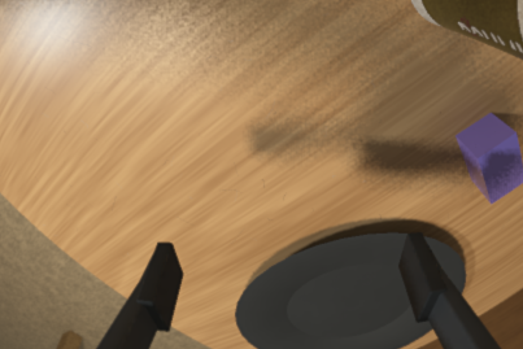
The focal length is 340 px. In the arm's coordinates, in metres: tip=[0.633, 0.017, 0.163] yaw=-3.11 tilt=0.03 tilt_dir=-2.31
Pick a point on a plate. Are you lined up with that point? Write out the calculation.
Plate: at (338, 301)
Where the gripper would land: (283, 143)
Offset right in the picture ~ 0.042 m
Offset up in the picture ~ -0.157 m
Picture right, in the arm's axes = (cos(yaw), sin(yaw)) = (cos(-3.11), sin(-3.11)) = (-1.000, -0.032)
Picture up, in the arm's axes = (-sin(yaw), cos(yaw)) = (0.032, -1.000)
Move = offset right * picture right + offset up * picture up = 0.042 * (-1.000, -0.032) + (-0.157) * (0.032, -1.000) = (-0.047, 0.156) m
Target = tip + move = (0.633, 0.017) + (-0.047, 0.156) = (0.586, 0.173) m
Length of the move = sqrt((-0.047)**2 + 0.156**2) = 0.163 m
Lined up (within 0.02 m)? 0.163 >= 0.02, so no
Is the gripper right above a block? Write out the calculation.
Block: at (492, 157)
Where the gripper would land: (283, 143)
Offset right in the picture ~ 0.125 m
Offset up in the picture ~ -0.001 m
Picture right, in the arm's axes = (cos(yaw), sin(yaw)) = (cos(-3.11), sin(-3.11)) = (-1.000, -0.032)
Picture up, in the arm's axes = (-sin(yaw), cos(yaw)) = (0.032, -1.000)
Move = offset right * picture right + offset up * picture up = 0.125 * (-1.000, -0.032) + (-0.001) * (0.032, -1.000) = (-0.125, -0.003) m
Target = tip + move = (0.633, 0.017) + (-0.125, -0.003) = (0.508, 0.014) m
Length of the move = sqrt((-0.125)**2 + (-0.003)**2) = 0.125 m
Lined up (within 0.02 m)? 0.125 >= 0.02, so no
